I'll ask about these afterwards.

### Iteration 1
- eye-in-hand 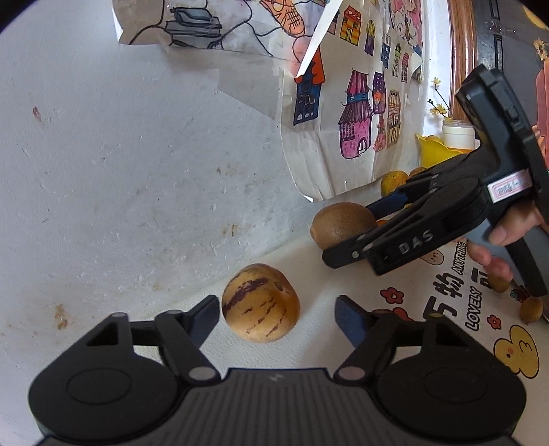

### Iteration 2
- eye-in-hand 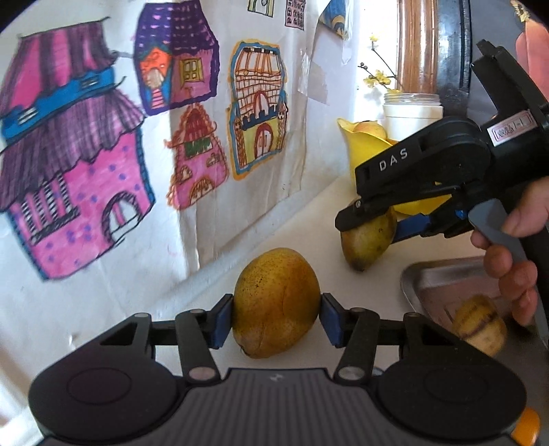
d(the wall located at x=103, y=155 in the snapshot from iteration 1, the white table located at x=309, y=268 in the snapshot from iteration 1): 7.2in
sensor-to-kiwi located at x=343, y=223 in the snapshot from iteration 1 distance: 8.6in
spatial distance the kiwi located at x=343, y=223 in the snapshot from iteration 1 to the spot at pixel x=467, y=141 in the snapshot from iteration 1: 17.6in
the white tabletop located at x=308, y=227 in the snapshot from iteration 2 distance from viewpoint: 11.0in
